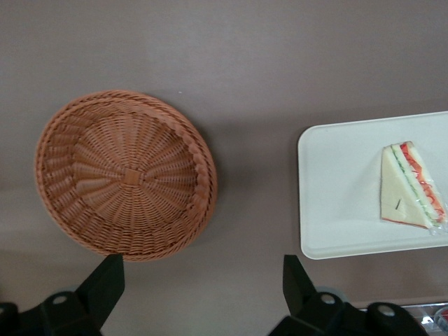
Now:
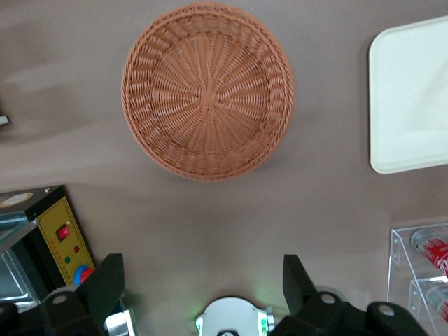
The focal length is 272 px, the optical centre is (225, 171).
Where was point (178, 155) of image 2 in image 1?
[99, 231]
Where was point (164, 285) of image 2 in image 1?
out of view
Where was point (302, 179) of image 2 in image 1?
[232, 258]
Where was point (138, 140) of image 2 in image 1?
[53, 216]
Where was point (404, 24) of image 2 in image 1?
[331, 121]
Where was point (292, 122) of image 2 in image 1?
[222, 204]
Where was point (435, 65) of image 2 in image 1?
[361, 161]
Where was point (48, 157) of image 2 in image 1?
out of view
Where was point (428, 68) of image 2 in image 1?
[355, 163]
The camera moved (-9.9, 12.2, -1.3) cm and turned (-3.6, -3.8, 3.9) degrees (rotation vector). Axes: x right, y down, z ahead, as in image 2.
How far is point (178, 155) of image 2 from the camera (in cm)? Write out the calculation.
Same point in image 1: (99, 231)
Lens distortion: small
Without the rotation = (99, 231) rotated by (3.6, 3.8, -3.9) degrees = (125, 219)
Parallax in y = 219 - 155 = 64 px
Pixels from centre = 219 - 171 = 48 px
Depth = (focal length · move down - pixels from centre · move ahead) / parallax = (272 · 12.2 - 48 · (-1.3)) / 64 = (3318.4 - (-62.4)) / 64 = 3380.8 / 64 = 52.8 cm
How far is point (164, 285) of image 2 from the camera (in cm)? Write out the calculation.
Same point in image 1: out of view, so can't triangulate
Depth by eye ≈ 68.4 cm
